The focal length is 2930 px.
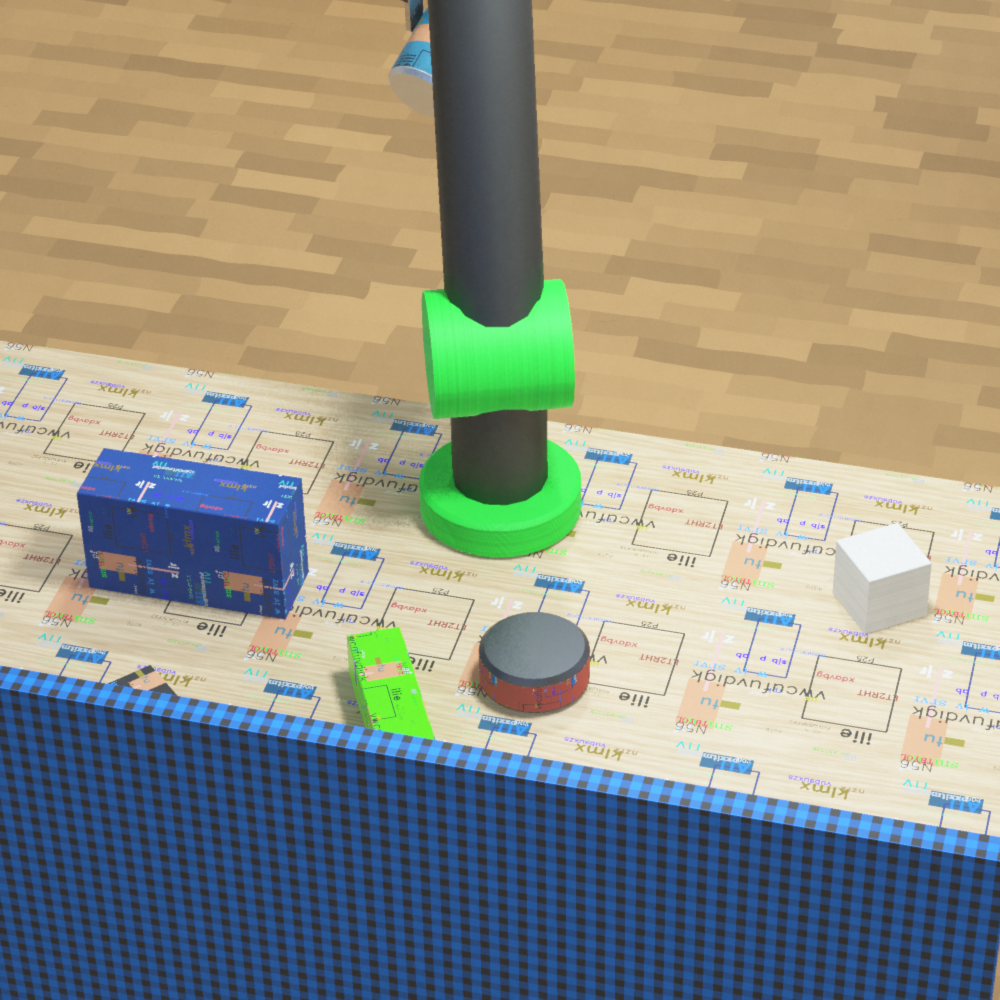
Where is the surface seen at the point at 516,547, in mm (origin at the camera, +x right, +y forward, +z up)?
(13, 2358, -38)

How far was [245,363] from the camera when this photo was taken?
147.63 inches

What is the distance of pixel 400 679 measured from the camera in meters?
2.199

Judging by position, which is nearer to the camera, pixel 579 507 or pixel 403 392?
pixel 579 507

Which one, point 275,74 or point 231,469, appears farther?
point 275,74

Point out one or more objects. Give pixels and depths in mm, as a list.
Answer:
- box (194, 532): 2280 mm

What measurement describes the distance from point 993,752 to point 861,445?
1437 mm

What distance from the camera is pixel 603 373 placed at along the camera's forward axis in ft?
12.203

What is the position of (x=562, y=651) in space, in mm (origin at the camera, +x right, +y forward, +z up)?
(47, 2226, -115)

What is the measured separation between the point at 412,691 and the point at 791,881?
0.490 metres

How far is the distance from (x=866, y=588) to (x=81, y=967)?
674 mm

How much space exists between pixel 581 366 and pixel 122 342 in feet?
1.955

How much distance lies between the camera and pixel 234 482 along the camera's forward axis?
7.523ft

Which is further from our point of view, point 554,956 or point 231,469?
point 231,469

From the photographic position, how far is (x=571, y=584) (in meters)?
2.341

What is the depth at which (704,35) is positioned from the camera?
172.50 inches

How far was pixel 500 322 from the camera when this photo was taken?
226.6 centimetres

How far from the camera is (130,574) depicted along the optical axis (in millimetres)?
2326
